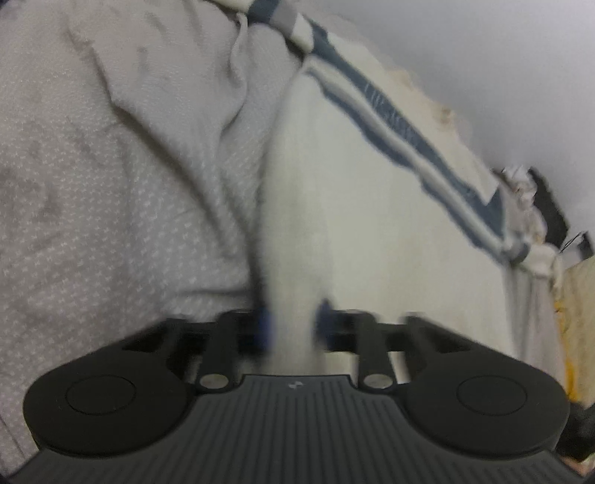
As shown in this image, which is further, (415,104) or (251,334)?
(415,104)

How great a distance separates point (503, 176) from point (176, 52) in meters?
1.34

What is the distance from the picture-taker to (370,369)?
65 mm

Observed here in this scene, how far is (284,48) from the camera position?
0.967ft

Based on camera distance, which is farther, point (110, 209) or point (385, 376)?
point (110, 209)

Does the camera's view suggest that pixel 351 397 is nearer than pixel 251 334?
Yes

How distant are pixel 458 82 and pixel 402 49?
30.0 cm

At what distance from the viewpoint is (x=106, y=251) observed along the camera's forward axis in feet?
0.40

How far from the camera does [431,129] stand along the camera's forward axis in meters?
0.51

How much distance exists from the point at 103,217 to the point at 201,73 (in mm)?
180

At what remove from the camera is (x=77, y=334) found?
0.10m

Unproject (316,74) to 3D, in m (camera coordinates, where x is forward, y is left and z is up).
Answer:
(0.298, -0.027, 0.192)

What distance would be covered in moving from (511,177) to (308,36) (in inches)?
45.65

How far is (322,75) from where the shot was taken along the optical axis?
0.30 metres

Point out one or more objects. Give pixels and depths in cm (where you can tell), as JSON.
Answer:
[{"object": "cream sweater", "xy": [372, 209]}, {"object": "pale wall", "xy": [502, 75], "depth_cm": 82.4}, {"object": "yellow-patterned cloth", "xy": [576, 317]}, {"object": "grey patterned bed cover", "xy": [93, 186], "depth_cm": 13.1}]

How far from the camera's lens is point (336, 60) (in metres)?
0.34

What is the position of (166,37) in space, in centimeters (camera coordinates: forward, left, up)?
(23.0, 14.3, 21.9)

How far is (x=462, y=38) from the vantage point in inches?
32.77
